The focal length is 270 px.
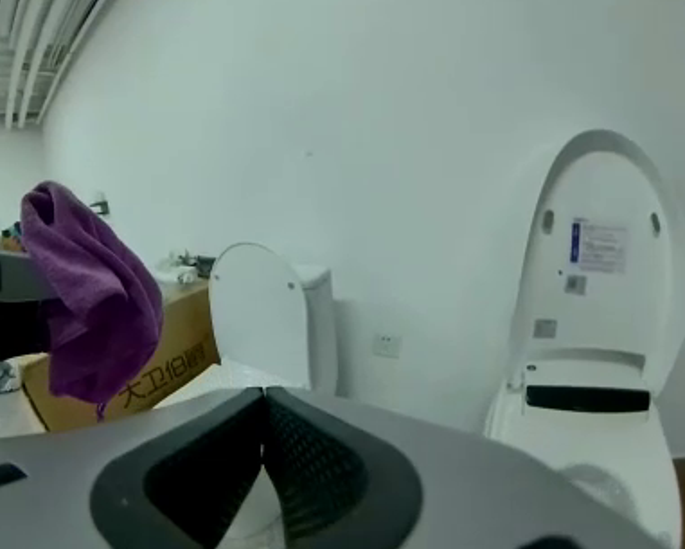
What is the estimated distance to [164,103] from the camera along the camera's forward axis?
930 mm

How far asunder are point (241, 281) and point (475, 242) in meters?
0.605

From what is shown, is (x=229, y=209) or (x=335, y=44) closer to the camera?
(x=335, y=44)

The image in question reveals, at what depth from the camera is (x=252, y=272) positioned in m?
0.668

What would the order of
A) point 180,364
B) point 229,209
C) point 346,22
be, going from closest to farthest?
1. point 346,22
2. point 180,364
3. point 229,209

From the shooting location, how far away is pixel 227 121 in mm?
841

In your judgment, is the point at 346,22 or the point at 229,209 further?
the point at 229,209

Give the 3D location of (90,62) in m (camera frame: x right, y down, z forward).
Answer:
(-1.736, -1.612, 1.080)

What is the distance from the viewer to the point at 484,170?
622 millimetres

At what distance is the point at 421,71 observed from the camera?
598 mm

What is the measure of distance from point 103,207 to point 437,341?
2.170 metres

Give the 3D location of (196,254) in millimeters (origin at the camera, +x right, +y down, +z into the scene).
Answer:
(-647, -86, 1093)

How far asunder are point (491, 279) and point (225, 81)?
1.066 m

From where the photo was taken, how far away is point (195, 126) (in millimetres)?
902

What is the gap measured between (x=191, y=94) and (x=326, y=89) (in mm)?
633

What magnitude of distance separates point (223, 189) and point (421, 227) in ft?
2.346

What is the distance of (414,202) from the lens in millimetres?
708

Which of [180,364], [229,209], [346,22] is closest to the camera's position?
[346,22]

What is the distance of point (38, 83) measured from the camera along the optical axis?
126.3 centimetres

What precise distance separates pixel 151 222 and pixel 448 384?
150.9 centimetres

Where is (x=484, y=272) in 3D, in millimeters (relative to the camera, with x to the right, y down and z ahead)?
(356, -2, 684)

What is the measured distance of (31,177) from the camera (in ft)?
6.106
